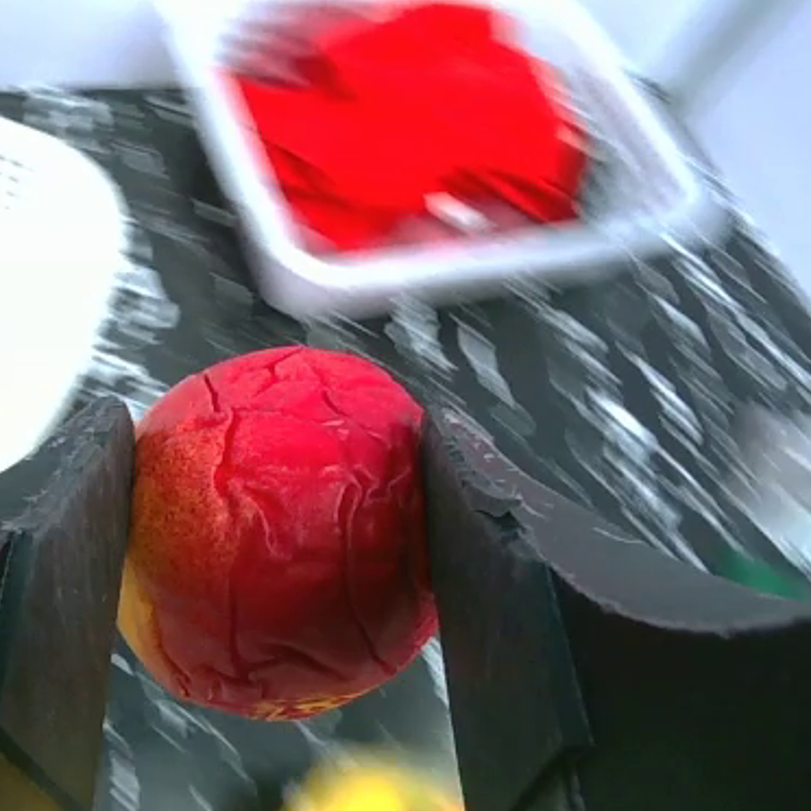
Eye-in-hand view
Tell me how wide the red fruit at pixel x=282, y=522 is. (in inches) 1.9 inches
